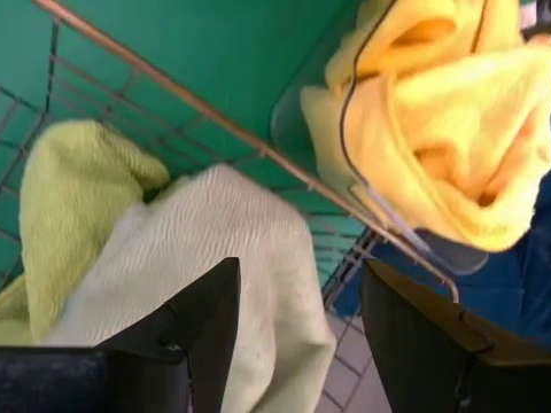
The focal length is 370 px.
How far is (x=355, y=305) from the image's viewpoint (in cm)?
34.7

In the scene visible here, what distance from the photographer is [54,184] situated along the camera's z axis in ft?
0.641

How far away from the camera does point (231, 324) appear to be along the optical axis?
0.089 metres

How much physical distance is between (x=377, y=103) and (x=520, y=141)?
0.099 m

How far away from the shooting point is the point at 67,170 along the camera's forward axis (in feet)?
0.649

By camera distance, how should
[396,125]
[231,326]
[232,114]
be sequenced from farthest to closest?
[232,114], [396,125], [231,326]

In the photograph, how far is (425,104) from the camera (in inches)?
9.39

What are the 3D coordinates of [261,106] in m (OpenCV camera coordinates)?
(-0.012, -0.078, 0.289)

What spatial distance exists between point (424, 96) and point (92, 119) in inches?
8.35

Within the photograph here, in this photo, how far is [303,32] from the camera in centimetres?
29.4

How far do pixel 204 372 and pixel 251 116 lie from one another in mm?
242

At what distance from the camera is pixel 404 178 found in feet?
0.719

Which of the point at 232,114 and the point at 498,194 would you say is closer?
the point at 498,194

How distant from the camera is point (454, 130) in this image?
0.800 ft

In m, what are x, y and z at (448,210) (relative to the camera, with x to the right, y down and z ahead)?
(0.101, 0.002, 0.224)

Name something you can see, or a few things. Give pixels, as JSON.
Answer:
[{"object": "green wire-mesh basket", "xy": [155, 113]}]

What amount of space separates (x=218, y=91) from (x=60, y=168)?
124 mm

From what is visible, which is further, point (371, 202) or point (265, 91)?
point (265, 91)
